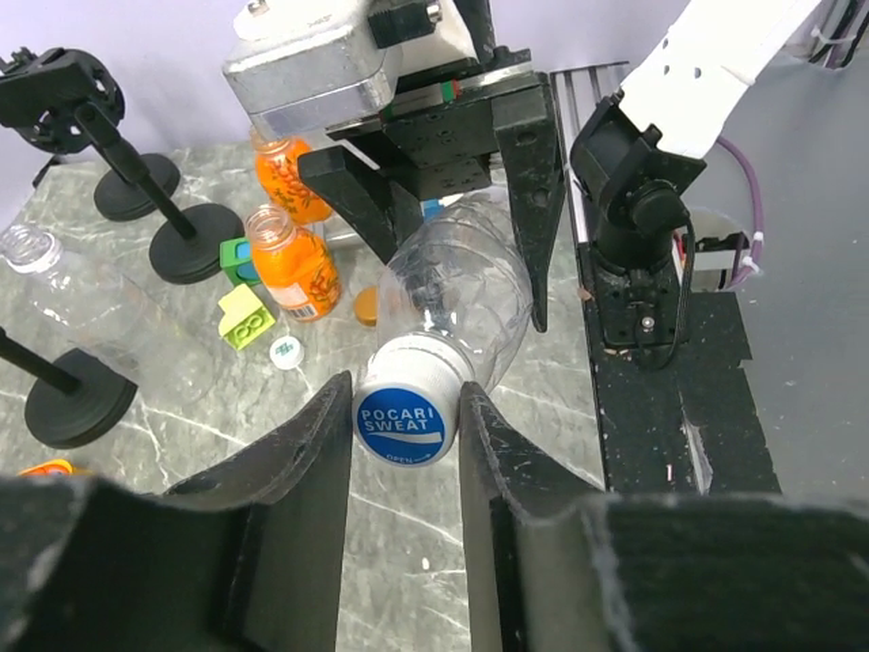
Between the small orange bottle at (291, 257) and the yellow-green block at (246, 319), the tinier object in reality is the yellow-green block.
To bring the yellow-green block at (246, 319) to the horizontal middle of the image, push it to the right.
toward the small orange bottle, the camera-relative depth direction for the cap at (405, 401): farther
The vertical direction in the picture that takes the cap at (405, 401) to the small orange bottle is up.
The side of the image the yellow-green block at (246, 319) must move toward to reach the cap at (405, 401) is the right.
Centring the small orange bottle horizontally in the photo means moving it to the right.
